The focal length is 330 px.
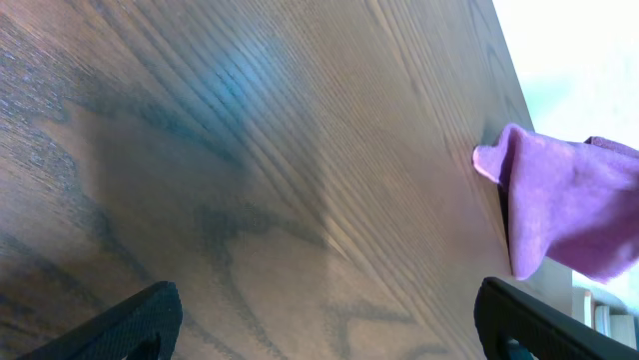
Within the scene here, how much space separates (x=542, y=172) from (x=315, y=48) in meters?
0.382

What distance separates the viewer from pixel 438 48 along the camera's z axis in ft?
1.178

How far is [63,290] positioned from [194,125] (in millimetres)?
83

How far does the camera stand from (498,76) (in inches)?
20.42

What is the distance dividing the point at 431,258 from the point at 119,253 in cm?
27.0

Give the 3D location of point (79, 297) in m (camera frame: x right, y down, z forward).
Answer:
(-0.090, 0.043, 0.119)

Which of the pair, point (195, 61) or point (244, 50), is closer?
point (195, 61)

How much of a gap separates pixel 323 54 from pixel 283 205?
109 millimetres

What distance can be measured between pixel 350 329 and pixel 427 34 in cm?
29.7

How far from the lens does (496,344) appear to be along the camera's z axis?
0.264 ft

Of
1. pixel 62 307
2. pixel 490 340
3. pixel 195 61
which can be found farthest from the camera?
pixel 195 61

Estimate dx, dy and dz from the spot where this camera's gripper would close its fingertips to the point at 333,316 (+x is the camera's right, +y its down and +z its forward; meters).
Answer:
(0.009, 0.056, 0.119)

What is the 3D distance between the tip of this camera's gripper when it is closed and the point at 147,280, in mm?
83

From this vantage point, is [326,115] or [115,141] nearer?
[115,141]

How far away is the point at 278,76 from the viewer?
192mm

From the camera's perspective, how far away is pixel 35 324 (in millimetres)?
110

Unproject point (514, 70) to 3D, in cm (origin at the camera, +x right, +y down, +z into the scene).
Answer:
(36.2, -20.8, 60.4)

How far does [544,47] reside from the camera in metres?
0.582

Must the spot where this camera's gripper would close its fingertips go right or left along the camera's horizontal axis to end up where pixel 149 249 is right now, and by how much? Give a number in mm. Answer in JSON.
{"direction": "left", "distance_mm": 72}

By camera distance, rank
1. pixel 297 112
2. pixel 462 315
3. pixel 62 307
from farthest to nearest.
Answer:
pixel 462 315
pixel 297 112
pixel 62 307

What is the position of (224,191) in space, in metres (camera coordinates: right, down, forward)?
(-0.049, 0.005, 0.163)

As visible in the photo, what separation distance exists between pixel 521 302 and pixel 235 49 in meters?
0.167

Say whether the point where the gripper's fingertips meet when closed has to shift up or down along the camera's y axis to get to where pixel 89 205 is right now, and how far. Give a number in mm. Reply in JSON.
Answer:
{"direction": "up", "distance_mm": 24}

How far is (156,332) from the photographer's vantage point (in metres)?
0.087

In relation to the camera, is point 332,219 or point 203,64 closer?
point 203,64

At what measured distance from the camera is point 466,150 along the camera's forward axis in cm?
39.8

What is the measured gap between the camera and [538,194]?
1.445 ft
